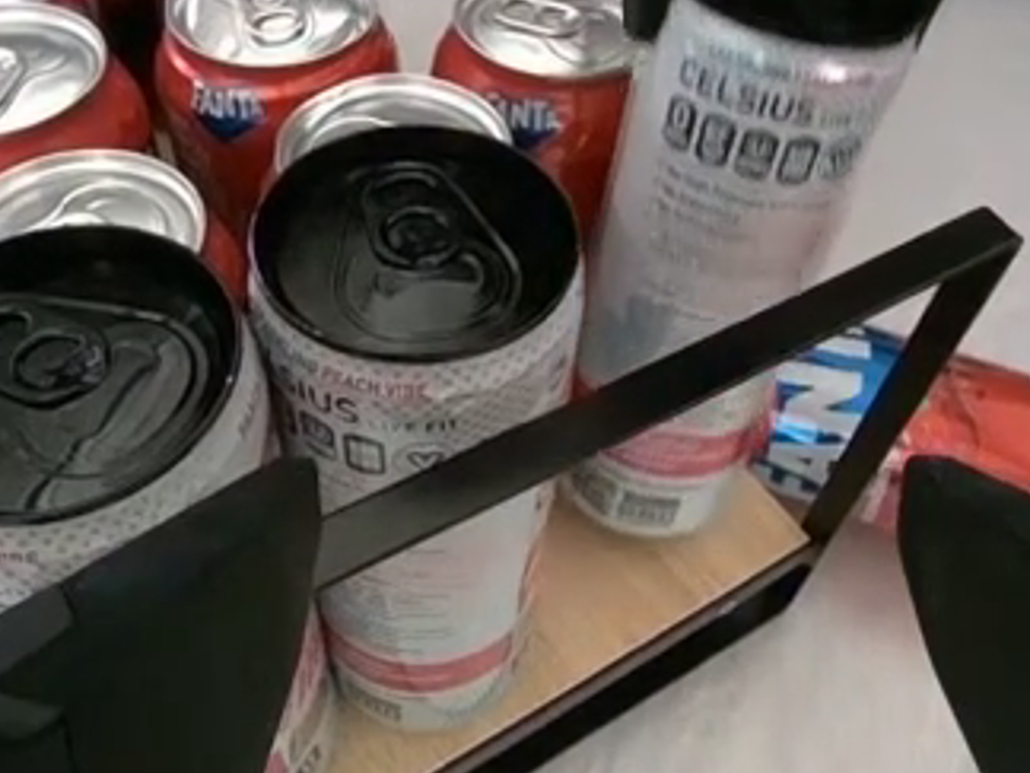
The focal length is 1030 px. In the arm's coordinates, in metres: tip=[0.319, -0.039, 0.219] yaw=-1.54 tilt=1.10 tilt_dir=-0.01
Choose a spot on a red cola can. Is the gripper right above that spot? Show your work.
Red cola can: pixel (274, 23)
Going straight down, the gripper lands: below the image
Error right in the image ≈ -0.065 m
Error up in the image ≈ 0.170 m
Image right, in the arm's axes = (cos(yaw), sin(yaw)) = (cos(-1.54), sin(-1.54)) = (0.031, -1.000)
Image up, in the arm's axes = (-sin(yaw), cos(yaw)) = (1.000, 0.031)
Move = error right × image right + error up × image up = -0.065 × (0.031, -1.000) + 0.170 × (1.000, 0.031) = (0.168, 0.070) m
Goal = tip + move = (0.319, -0.039) + (0.168, 0.070) = (0.487, 0.031) m
Length of the move = √(0.168² + 0.070²) = 0.182 m
Lined up (within 0.02 m)? 0.182 ≥ 0.02, so no
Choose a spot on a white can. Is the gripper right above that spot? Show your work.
White can: pixel (761, 100)
Going straight down, the gripper lands: below the image
Error right in the image ≈ 0.039 m
Error up in the image ≈ 0.100 m
Image right, in the arm's axes = (cos(yaw), sin(yaw)) = (cos(-1.54), sin(-1.54)) = (0.031, -1.000)
Image up, in the arm's axes = (-sin(yaw), cos(yaw)) = (1.000, 0.031)
Move = error right × image right + error up × image up = 0.039 × (0.031, -1.000) + 0.100 × (1.000, 0.031) = (0.101, -0.036) m
Goal = tip + move = (0.319, -0.039) + (0.101, -0.036) = (0.420, -0.075) m
Length of the move = √(0.101² + (-0.036)²) = 0.107 m
Lined up (within 0.02 m)? 0.107 ≥ 0.02, so no
